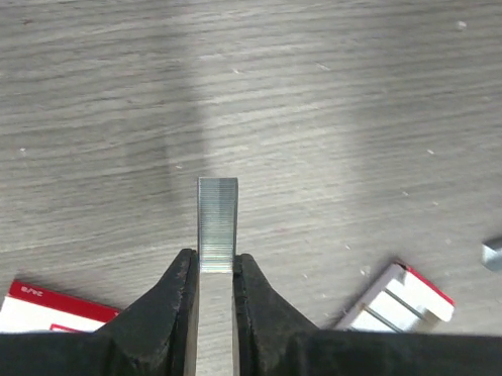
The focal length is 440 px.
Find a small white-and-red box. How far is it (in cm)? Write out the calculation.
Pixel: (37, 310)
Opposite edges: (2, 306), (107, 306)
Size in pixels = 107 - 2 = 105 px
Actual size ~ 4.1 cm
Depth = focal length * actual size / size in pixels = 440 * 4.1 / 105 = 17.2 cm
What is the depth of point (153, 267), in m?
0.187
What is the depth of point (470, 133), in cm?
19.4
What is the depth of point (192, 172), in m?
0.176
